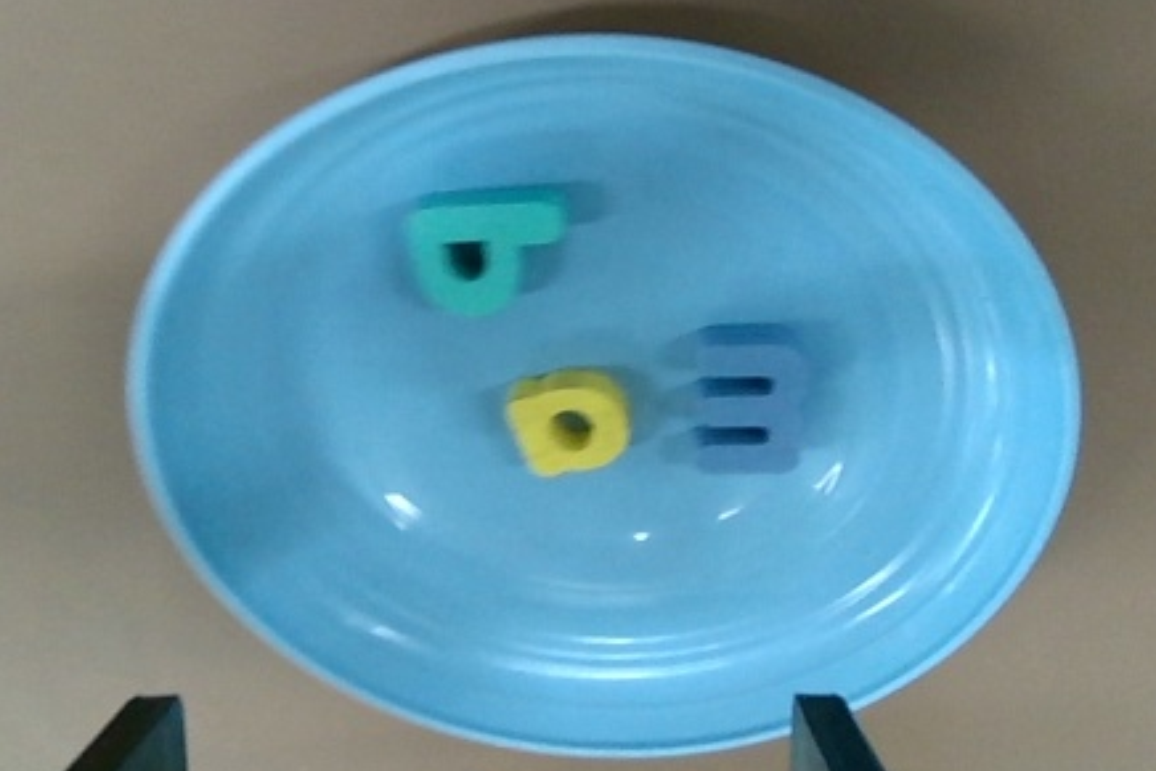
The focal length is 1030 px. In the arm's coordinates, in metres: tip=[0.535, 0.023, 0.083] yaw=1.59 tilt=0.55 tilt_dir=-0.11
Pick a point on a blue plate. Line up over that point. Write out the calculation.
Blue plate: pixel (635, 608)
Where the gripper would land: (533, 410)
Error right in the image ≈ 0.024 m
Error up in the image ≈ -0.067 m
Image right, in the arm's axes = (cos(yaw), sin(yaw)) = (cos(1.59), sin(1.59)) = (-0.019, 1.000)
Image up, in the arm's axes = (-sin(yaw), cos(yaw)) = (-1.000, -0.019)
Move = error right * image right + error up * image up = 0.024 * (-0.019, 1.000) + (-0.067) * (-1.000, -0.019) = (0.067, 0.025) m
Target = tip + move = (0.535, 0.023) + (0.067, 0.025) = (0.602, 0.048) m
Distance to move = sqrt(0.067^2 + 0.025^2) = 0.072 m
Lined up already (within 0.02 m)? 0.072 >= 0.02, so no
